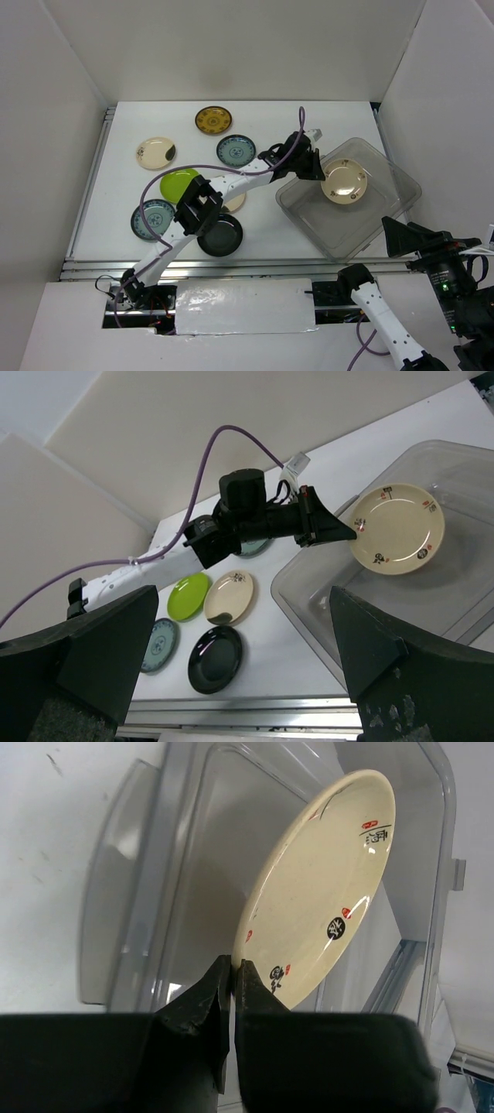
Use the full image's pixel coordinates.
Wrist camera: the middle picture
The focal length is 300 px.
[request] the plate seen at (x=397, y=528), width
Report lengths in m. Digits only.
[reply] 0.137
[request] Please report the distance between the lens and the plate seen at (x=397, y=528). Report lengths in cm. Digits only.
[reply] 50.6
